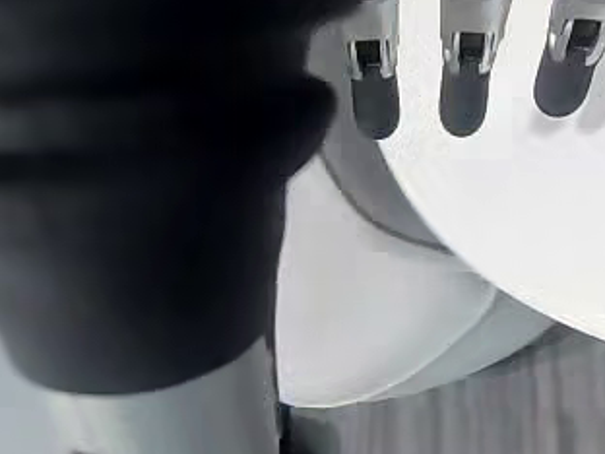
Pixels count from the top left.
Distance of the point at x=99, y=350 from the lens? 6.5 centimetres
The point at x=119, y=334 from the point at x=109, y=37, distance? 3.1 centimetres
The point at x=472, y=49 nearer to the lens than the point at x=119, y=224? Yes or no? no
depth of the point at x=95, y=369 6.7 centimetres
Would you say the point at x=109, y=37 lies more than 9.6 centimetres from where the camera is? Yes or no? no
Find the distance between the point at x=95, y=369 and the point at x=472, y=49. 12.9 centimetres
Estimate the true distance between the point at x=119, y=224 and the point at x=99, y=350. 1.8 centimetres
